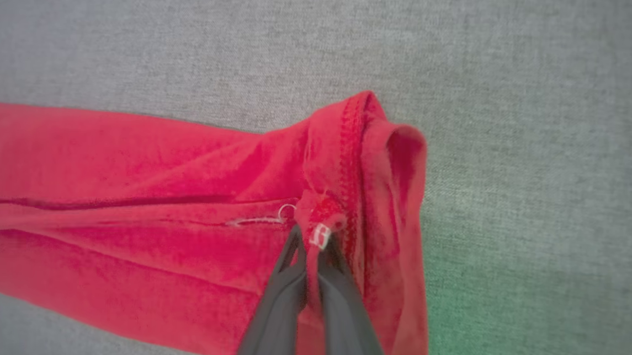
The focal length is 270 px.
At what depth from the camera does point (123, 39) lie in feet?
0.514

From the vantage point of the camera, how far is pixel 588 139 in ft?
0.337

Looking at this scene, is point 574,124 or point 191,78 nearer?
point 574,124

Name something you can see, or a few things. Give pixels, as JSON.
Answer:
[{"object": "red hem", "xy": [322, 217]}]

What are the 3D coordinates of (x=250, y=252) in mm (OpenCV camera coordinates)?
(-28, 32, 113)

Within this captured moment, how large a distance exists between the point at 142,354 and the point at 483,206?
0.565ft

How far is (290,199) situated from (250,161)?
0.024 metres

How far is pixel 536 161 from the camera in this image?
105mm

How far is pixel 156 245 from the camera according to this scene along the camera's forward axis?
0.122 m

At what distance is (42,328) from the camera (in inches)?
5.74

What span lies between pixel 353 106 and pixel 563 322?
0.353 feet

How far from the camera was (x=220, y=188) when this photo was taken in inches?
4.62

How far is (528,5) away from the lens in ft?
0.383

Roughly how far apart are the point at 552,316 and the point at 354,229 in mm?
81

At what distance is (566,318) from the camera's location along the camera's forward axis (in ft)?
0.311

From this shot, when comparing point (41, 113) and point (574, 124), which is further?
point (41, 113)

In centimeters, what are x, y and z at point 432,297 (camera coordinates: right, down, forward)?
(4.5, 4.7, 10.5)

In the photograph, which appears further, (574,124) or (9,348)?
(9,348)
